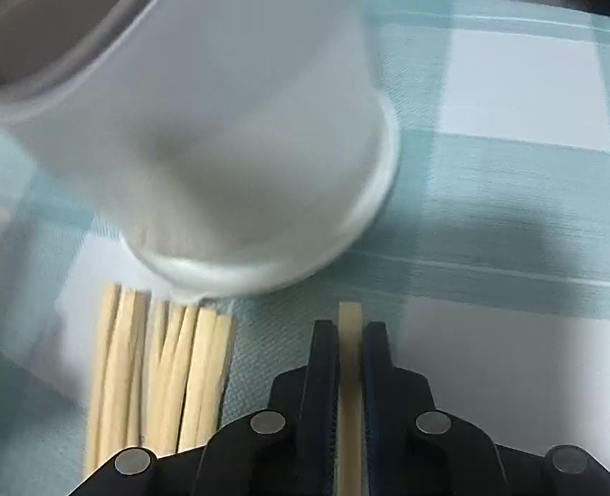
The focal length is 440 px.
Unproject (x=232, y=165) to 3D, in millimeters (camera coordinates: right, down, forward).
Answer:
(-17, -19, 100)

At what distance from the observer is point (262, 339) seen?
0.501 ft

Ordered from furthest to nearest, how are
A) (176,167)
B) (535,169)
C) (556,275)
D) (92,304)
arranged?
(92,304) > (535,169) > (556,275) > (176,167)

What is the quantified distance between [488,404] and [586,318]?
4.4cm

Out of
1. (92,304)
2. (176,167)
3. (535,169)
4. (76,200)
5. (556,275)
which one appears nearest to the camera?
(176,167)

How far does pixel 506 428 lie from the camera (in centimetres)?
11.7

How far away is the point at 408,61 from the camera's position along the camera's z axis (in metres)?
0.197

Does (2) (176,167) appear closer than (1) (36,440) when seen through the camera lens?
Yes

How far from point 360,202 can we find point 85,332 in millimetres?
128

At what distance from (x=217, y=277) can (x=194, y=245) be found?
0.017 metres

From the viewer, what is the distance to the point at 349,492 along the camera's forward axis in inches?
4.15

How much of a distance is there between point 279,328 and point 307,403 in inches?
2.68

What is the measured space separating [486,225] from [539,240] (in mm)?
20

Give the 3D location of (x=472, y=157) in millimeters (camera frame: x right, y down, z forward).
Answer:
(66, -36, 164)

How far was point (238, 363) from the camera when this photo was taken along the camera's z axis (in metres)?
0.150

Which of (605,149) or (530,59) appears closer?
(605,149)

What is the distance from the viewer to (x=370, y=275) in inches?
5.99

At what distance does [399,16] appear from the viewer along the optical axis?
0.705 ft

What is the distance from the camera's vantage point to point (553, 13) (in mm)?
192

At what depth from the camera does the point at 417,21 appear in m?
0.210

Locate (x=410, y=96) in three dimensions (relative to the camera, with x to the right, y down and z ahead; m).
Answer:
(0.047, -0.068, 0.186)

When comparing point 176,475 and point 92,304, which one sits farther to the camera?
point 92,304
